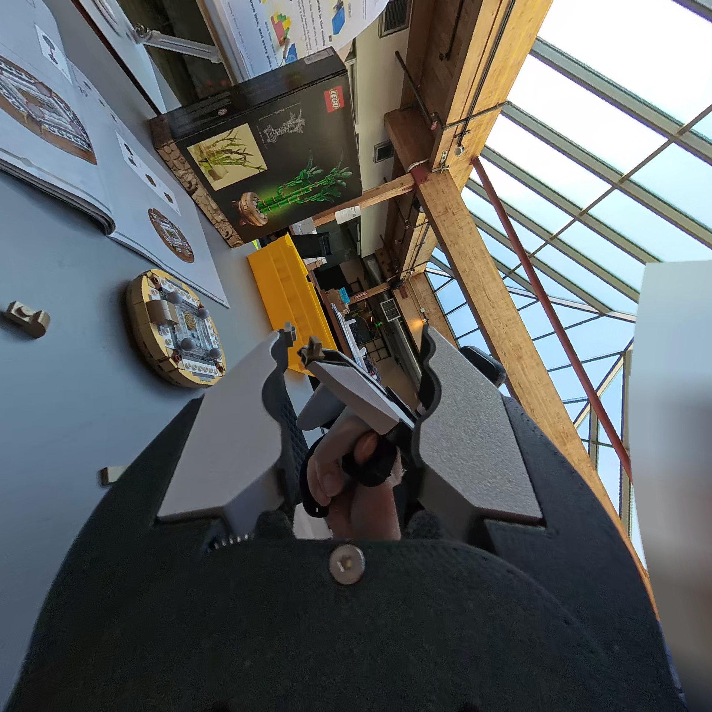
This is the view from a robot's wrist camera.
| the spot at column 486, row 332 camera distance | 15 feet |
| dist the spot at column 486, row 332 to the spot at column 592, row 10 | 12 feet |
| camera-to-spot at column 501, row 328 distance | 15 feet |
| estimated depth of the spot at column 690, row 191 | 12 feet |
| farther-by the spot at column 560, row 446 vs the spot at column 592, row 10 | 4 feet |
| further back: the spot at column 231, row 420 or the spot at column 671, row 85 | the spot at column 671, row 85 |
